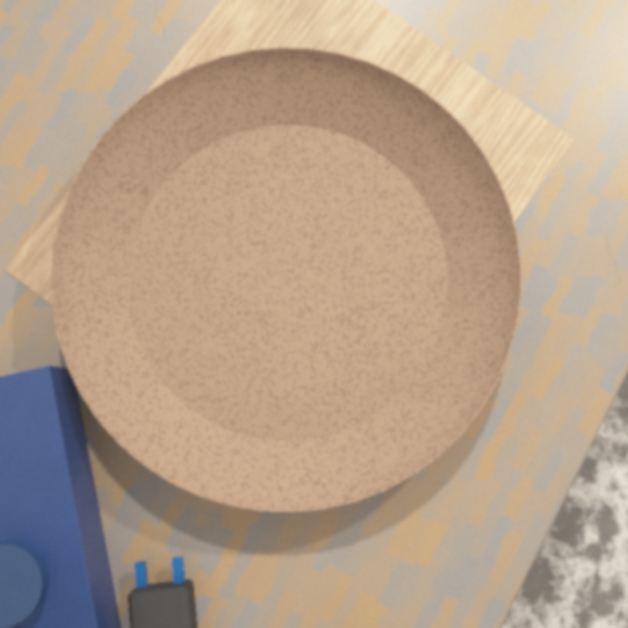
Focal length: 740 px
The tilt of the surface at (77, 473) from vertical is 0 degrees.
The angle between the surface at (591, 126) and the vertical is 90 degrees.
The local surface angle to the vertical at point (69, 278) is 47 degrees.
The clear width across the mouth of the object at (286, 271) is 27.4 centimetres.
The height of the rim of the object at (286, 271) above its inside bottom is 3.0 centimetres.
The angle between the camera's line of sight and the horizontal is 83 degrees.
